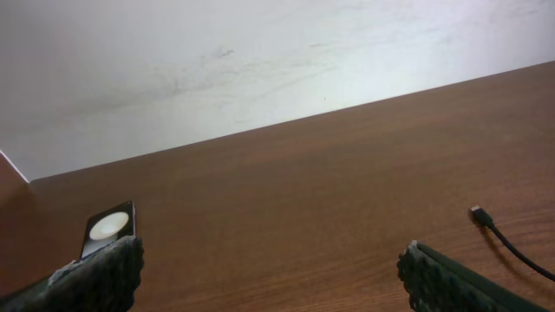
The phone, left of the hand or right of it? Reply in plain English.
With respect to the fingers, the phone is located on the left.
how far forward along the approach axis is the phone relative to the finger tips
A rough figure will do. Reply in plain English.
Along the tool axis, the phone sits beyond the tool tip by 0.26 metres.
